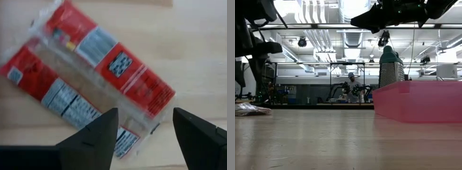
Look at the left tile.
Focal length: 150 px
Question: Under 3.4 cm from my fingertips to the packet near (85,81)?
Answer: No

